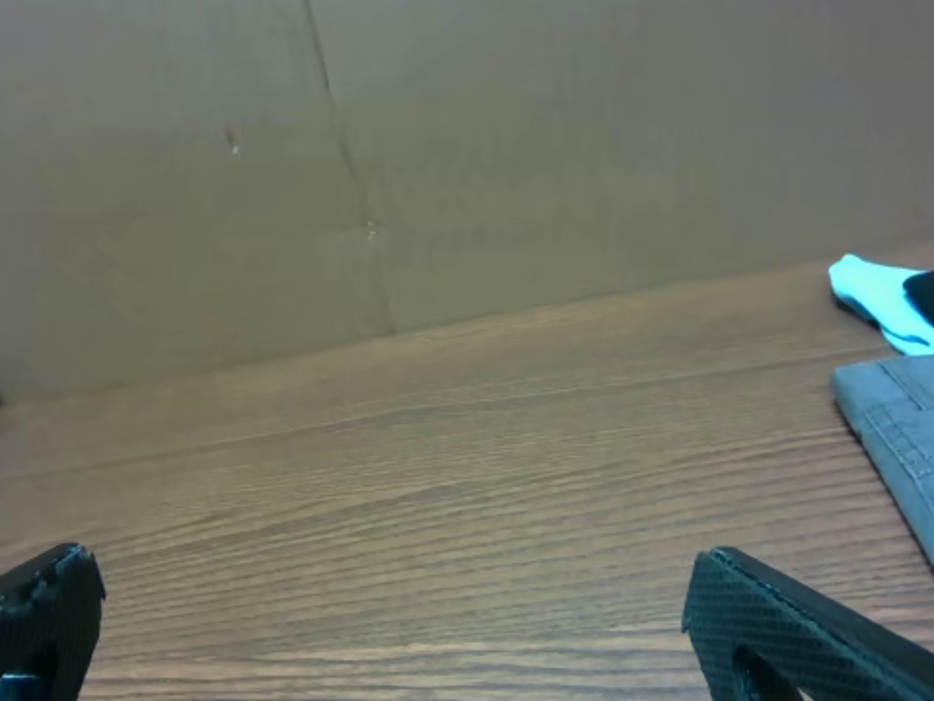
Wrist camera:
sideways offset of the denim shorts at (933, 405) from fingertips: Right: 282 mm
fingertip plane to the denim shorts at (933, 405): 216 mm
